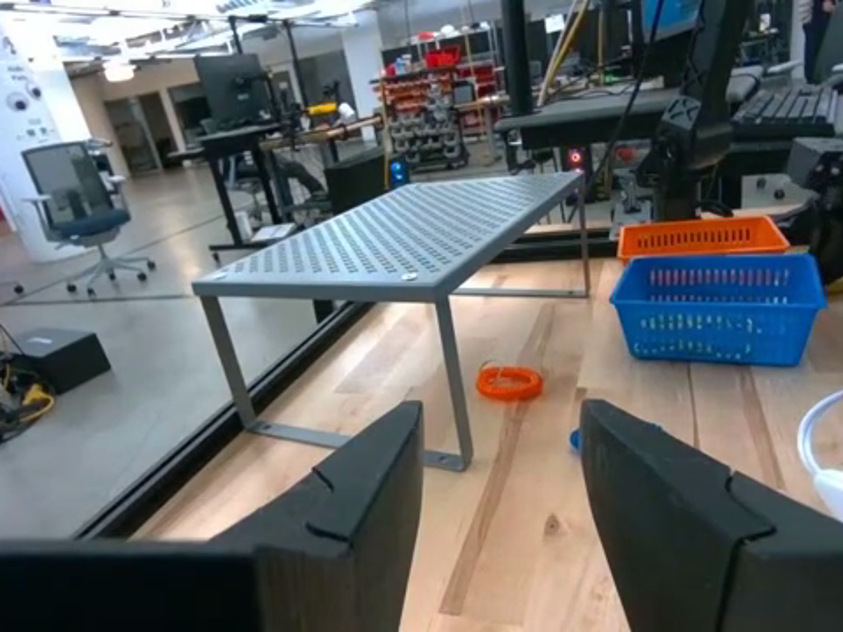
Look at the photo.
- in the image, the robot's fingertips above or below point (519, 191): below
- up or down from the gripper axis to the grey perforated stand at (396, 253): down
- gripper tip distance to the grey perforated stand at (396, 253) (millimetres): 312
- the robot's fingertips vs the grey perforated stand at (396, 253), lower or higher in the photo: lower
